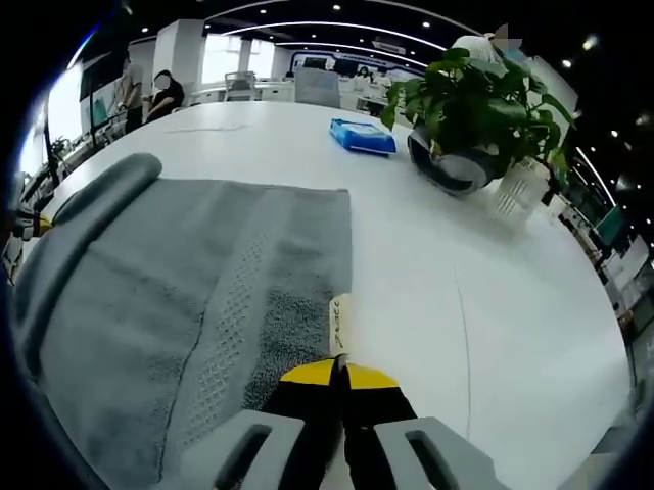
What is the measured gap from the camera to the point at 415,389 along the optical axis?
112mm

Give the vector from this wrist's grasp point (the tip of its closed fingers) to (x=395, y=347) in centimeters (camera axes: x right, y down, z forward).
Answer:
(2.9, 0.2, 0.4)

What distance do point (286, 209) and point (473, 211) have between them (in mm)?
309

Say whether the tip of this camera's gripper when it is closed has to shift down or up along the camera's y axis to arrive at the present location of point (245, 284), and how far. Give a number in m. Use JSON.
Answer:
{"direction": "up", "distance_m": 0.040}

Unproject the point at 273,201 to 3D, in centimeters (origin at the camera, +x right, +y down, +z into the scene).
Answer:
(-6.1, -5.8, 20.0)

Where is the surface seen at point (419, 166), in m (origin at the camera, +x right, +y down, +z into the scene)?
(0.157, -0.176, 0.354)

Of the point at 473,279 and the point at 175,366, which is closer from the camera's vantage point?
the point at 175,366

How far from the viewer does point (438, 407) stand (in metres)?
0.104

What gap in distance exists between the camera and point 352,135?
0.363 meters

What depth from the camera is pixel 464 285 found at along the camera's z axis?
0.184m

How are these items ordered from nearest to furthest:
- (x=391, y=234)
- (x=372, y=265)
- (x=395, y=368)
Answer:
(x=395, y=368), (x=372, y=265), (x=391, y=234)

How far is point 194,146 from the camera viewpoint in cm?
32.2

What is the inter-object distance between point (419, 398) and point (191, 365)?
0.139 meters

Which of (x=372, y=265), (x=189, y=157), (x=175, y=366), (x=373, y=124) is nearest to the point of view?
(x=175, y=366)

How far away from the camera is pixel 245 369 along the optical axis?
100mm

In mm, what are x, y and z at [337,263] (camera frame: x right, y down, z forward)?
(2, 2, 159)

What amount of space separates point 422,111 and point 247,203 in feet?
1.043

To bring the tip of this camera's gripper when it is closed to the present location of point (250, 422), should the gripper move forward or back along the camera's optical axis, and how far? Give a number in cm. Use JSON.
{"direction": "back", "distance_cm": 7.6}

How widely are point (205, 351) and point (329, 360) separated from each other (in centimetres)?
7.2

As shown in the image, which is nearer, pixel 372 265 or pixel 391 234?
pixel 372 265

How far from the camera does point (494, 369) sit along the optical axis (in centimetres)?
12.5

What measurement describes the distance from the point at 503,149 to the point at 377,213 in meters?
0.255

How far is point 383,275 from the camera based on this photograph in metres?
0.174

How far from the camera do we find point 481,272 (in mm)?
204

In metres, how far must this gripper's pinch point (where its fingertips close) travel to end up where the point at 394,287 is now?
0.064

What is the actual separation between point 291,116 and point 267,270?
62.7cm
